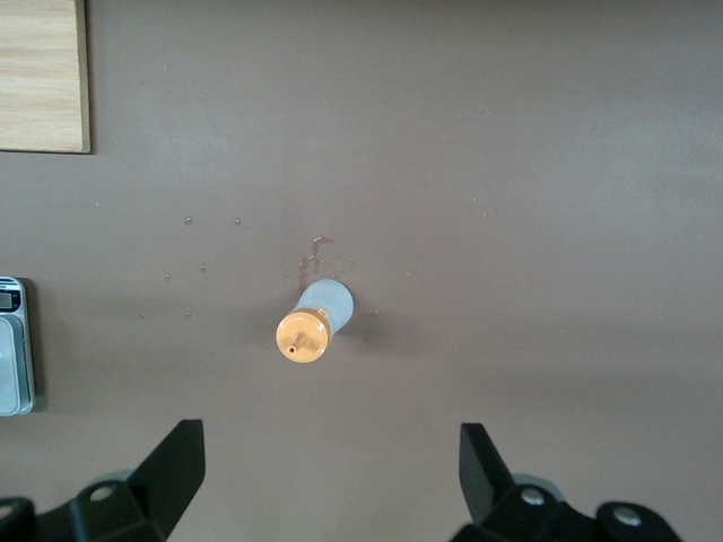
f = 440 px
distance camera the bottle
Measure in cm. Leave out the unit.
43.5
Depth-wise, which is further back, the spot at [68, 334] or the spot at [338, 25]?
spot at [68, 334]
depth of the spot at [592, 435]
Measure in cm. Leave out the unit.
59.5
